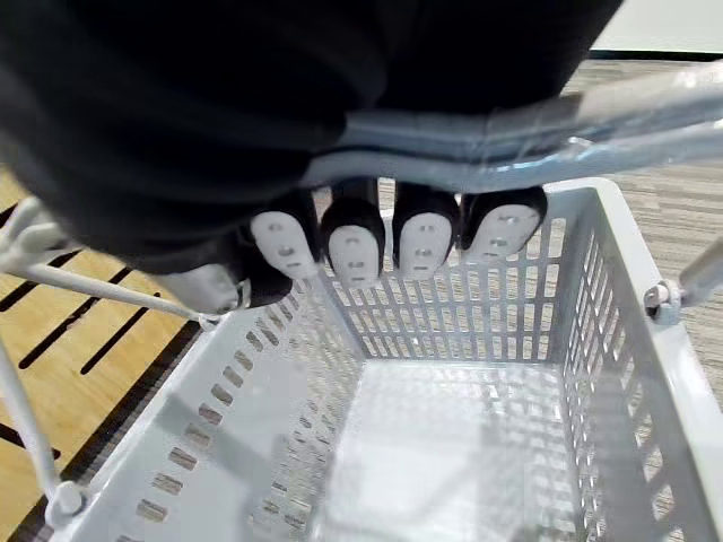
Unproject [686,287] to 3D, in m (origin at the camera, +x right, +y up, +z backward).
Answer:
(0.126, -0.001, -0.127)

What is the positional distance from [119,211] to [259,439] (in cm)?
24.5

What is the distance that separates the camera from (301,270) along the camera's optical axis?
3.79 inches

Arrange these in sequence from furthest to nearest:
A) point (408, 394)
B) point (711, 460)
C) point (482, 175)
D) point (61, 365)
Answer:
point (61, 365) → point (408, 394) → point (711, 460) → point (482, 175)

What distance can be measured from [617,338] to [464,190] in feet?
0.522

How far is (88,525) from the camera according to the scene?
15.5cm

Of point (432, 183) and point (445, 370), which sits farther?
point (445, 370)

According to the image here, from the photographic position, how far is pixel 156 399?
19.8 centimetres

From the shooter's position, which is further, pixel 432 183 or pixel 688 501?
pixel 688 501

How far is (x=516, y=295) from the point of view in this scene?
0.970 ft

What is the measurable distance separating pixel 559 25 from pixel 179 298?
0.314ft

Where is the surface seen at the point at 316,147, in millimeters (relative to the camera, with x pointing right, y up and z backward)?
(-6, 24, -60)

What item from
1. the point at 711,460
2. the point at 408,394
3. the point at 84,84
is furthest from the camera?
the point at 408,394

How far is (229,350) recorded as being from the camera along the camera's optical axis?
0.242 m

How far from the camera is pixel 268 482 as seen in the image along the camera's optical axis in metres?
0.267

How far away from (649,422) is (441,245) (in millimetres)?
126

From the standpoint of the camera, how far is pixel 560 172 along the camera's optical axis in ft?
0.197

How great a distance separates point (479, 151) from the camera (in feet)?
0.198

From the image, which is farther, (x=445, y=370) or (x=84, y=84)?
(x=445, y=370)

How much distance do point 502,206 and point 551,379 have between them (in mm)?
313

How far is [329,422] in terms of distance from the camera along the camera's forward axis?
34.8 centimetres

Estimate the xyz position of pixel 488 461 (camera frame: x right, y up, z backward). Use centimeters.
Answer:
(12.3, -16.0, -30.8)

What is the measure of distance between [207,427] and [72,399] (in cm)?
67.4
